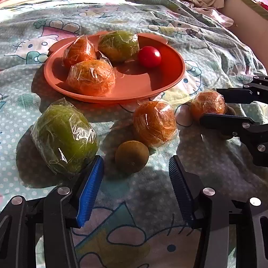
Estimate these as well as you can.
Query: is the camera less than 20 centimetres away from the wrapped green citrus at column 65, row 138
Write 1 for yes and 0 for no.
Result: 1
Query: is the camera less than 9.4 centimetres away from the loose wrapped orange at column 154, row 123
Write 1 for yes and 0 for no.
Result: 0
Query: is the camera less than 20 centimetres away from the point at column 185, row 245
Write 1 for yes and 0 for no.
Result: 1
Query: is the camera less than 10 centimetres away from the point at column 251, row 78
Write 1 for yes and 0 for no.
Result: 0
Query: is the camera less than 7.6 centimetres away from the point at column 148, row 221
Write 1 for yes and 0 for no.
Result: 0
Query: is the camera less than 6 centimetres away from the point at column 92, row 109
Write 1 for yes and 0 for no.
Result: 0
